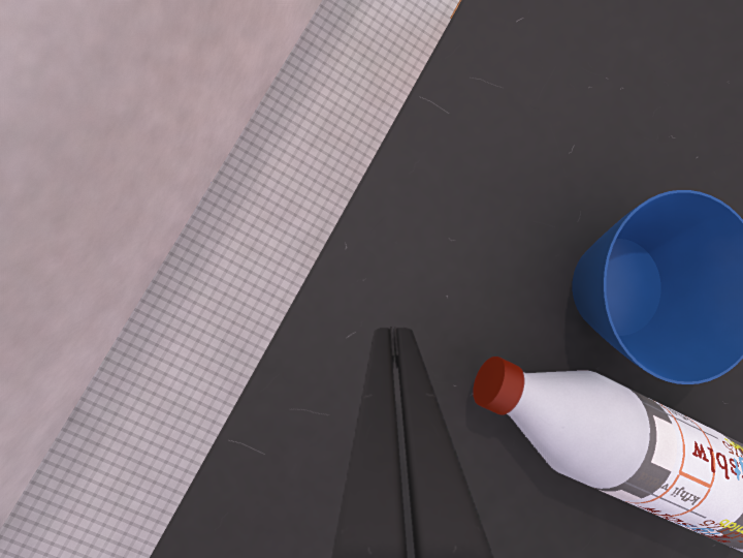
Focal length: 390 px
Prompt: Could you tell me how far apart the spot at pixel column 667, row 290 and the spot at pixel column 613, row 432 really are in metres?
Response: 0.13 m.

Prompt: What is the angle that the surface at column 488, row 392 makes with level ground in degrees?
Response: 90°.

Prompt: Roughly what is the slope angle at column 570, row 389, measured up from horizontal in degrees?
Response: 51°.

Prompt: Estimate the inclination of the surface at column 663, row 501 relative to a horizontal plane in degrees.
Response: 40°.

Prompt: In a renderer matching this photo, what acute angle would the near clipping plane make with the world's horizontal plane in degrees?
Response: 10°.

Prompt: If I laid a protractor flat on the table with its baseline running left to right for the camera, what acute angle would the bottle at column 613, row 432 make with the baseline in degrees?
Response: 25°.

